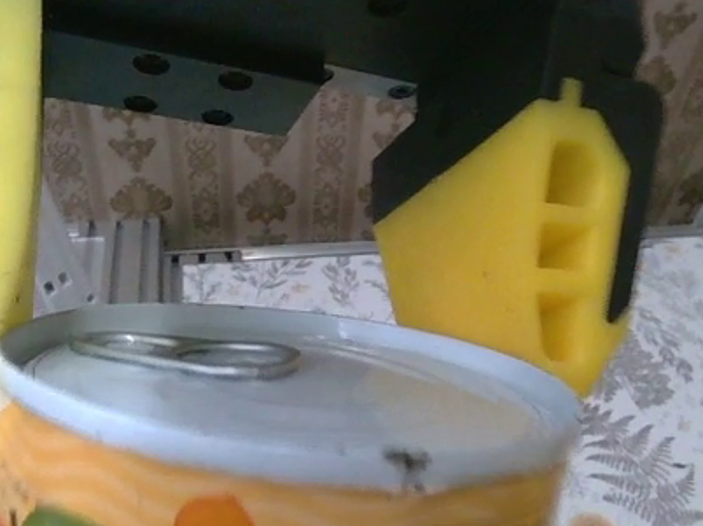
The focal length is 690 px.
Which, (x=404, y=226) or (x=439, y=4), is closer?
(x=439, y=4)

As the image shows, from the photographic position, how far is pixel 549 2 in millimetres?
106

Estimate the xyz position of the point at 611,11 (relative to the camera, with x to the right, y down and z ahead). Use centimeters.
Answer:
(4.0, -3.9, 11.0)

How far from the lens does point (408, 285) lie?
0.132 meters

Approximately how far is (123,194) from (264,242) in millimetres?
176

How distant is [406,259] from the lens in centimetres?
13.2

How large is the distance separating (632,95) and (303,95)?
0.056m

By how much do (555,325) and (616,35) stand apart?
0.047 m

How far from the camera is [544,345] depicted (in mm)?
114

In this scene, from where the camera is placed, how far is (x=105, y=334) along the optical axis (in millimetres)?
92

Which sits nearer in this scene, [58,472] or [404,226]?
[58,472]

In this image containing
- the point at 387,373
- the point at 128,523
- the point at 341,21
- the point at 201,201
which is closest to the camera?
the point at 128,523

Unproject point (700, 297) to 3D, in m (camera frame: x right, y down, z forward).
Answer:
(0.388, 0.039, 0.764)

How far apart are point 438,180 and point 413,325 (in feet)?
0.090

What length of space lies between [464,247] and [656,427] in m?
0.591

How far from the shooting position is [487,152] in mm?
113

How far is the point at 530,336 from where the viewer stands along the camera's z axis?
0.108 m

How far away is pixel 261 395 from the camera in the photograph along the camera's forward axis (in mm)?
73

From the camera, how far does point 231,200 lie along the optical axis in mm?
795

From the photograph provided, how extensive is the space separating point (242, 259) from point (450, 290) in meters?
0.674

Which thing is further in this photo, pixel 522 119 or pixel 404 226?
pixel 404 226

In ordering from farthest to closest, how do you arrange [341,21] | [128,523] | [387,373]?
[341,21], [387,373], [128,523]

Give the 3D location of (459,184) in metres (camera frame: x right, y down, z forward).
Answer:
(0.018, -0.013, 0.119)
